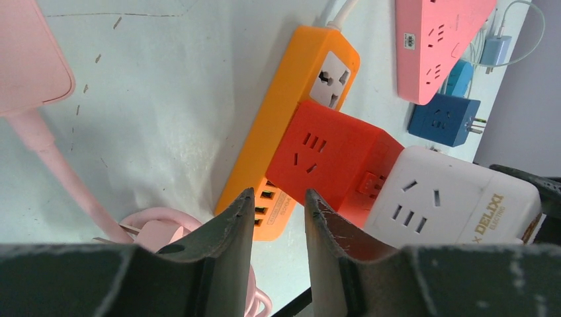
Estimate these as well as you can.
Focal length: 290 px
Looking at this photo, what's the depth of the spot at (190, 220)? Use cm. 16.1 cm
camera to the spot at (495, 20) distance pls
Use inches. 18.0 in
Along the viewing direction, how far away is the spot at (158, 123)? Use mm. 164 mm
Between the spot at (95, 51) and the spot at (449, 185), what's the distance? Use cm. 17.3 cm
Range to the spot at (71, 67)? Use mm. 129 mm
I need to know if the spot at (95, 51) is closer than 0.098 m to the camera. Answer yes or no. No
